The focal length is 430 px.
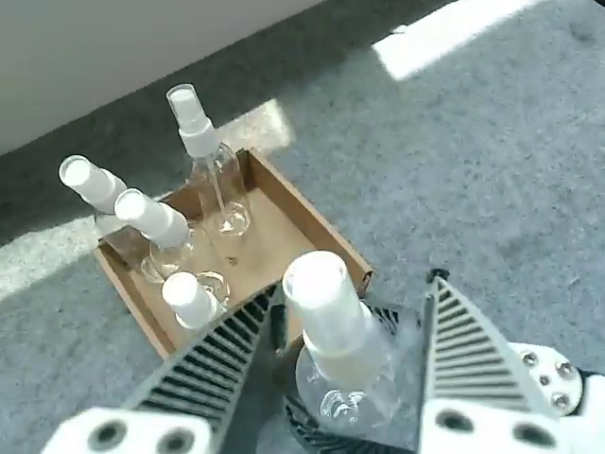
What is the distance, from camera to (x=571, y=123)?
427 millimetres

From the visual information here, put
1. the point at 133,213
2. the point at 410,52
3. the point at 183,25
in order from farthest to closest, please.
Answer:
the point at 410,52 > the point at 183,25 > the point at 133,213

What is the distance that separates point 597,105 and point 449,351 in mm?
461

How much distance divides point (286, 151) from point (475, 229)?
188 millimetres

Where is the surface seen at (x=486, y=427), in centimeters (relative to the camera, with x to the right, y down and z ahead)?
(3.1, 3.3, 7.2)

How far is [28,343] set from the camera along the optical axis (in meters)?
0.335

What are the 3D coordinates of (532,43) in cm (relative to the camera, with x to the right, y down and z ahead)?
(26.1, -20.7, 48.4)

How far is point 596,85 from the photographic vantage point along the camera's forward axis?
0.452 m

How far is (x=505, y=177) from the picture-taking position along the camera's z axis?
398mm

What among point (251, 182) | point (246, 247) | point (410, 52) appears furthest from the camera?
point (410, 52)

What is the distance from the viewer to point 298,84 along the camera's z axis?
46.2 centimetres

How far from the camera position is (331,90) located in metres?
0.457

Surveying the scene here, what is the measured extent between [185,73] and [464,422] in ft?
1.559

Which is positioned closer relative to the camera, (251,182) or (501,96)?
(251,182)

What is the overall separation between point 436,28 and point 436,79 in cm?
8.4

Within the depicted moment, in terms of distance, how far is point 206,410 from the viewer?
0.085 meters

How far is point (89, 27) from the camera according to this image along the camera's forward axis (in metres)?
0.388

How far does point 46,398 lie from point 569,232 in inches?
17.30

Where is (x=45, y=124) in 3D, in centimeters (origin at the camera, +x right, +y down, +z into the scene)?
(-25.7, -10.2, 42.9)

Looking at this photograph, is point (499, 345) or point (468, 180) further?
point (468, 180)

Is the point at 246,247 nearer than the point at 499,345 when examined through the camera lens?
No

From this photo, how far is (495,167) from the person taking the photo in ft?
1.324

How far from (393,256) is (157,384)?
0.964 feet
